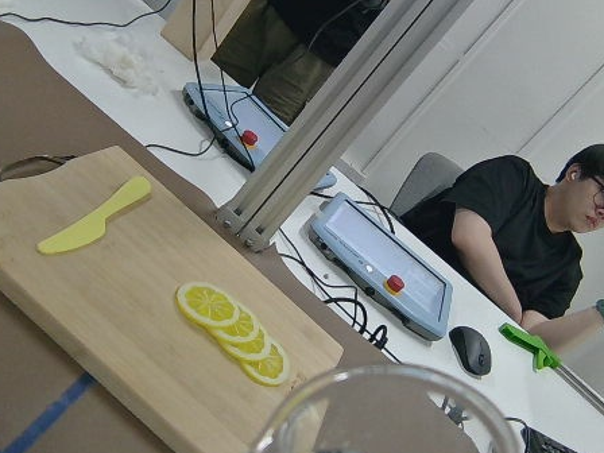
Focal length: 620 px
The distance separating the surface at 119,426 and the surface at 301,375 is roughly 7 inches.
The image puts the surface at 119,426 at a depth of 18 inches.
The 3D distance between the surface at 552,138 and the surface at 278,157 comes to 80 inches.
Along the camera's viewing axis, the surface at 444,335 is 43 inches out.
